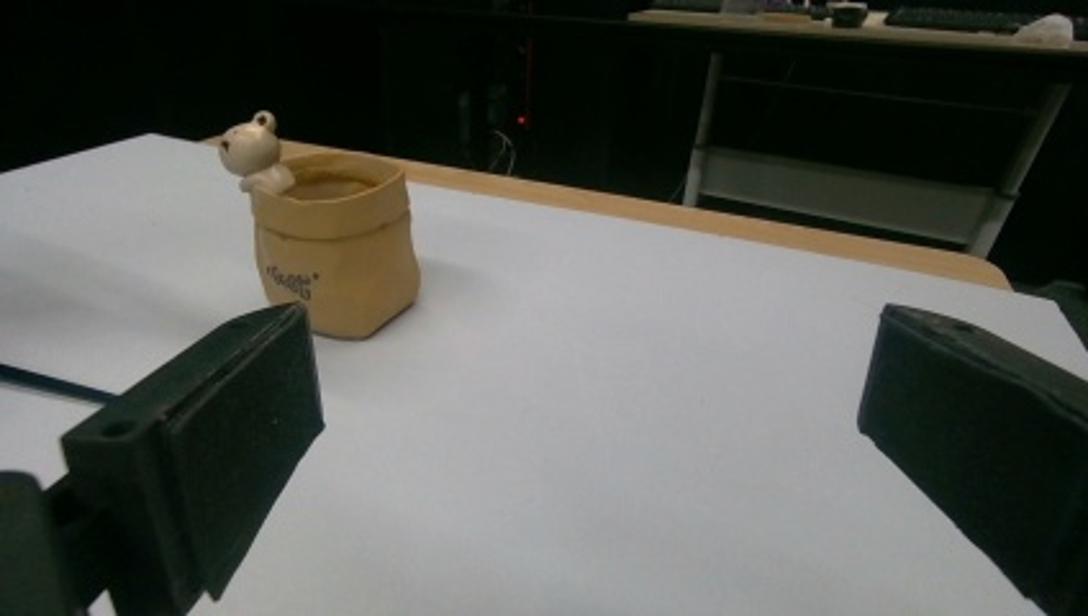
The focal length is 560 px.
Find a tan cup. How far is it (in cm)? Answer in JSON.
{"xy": [337, 263], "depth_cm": 26.2}
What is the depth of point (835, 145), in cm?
147.5
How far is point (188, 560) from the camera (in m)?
0.059
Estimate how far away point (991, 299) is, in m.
0.324
